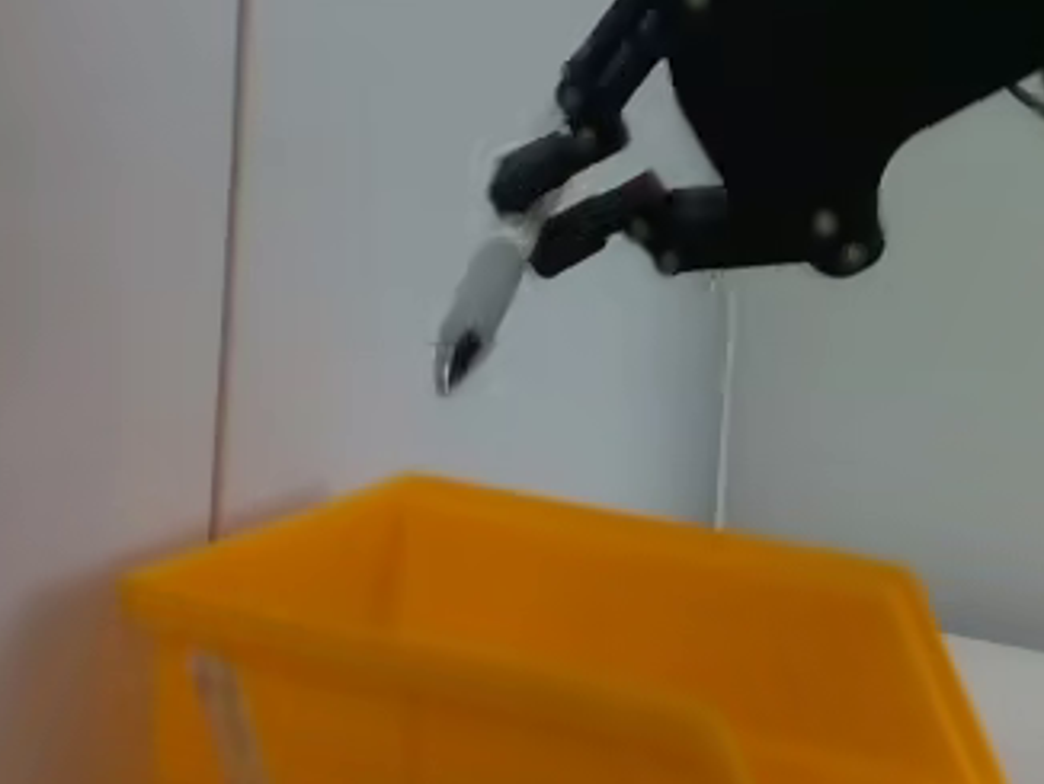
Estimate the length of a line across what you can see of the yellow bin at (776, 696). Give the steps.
Real size: about 22.8 cm
Edges: (158, 691), (962, 691)
Size in the image = 962 - 158 = 804 px
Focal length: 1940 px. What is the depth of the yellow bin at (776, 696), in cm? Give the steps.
Depth = focal length * real size / size in the image = 1940 * 22.8 / 804 = 55.0 cm
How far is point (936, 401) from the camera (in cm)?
93.1
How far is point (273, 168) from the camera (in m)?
0.620
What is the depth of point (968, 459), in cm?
92.6
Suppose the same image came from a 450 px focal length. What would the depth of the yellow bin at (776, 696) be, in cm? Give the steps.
Depth = focal length * real size / size in the image = 450 * 22.8 / 804 = 12.8 cm
